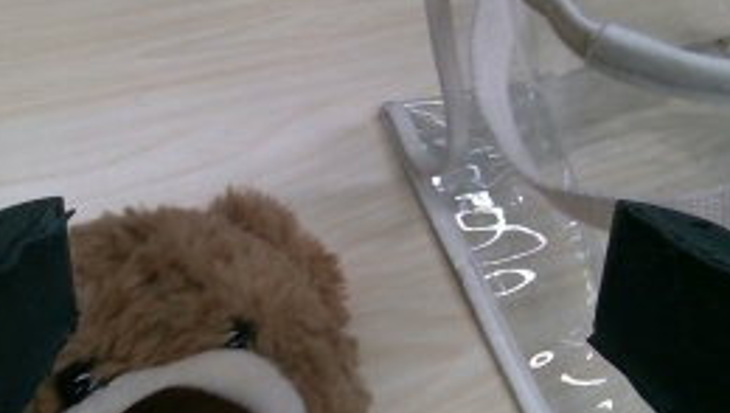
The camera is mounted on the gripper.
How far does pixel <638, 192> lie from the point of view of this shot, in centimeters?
34.8
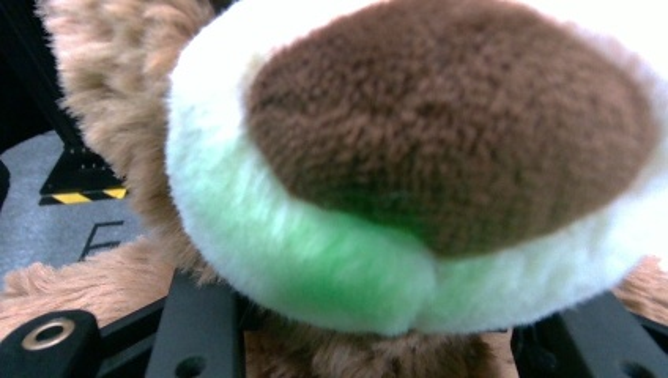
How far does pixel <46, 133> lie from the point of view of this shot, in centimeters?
132.4
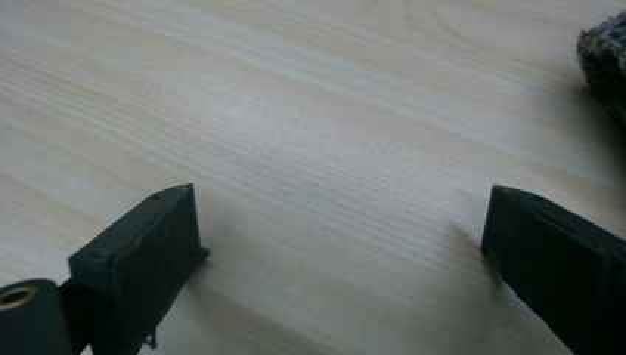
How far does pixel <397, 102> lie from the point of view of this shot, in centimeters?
12.7
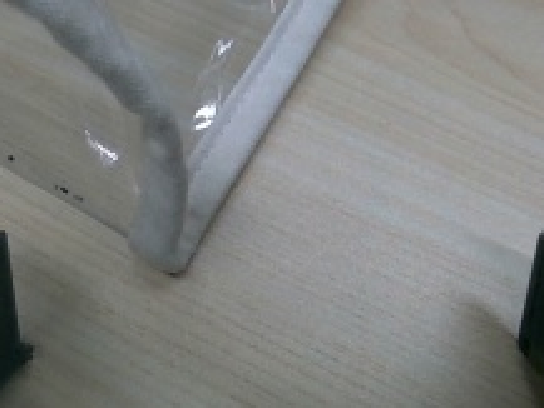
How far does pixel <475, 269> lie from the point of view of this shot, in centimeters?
10.9
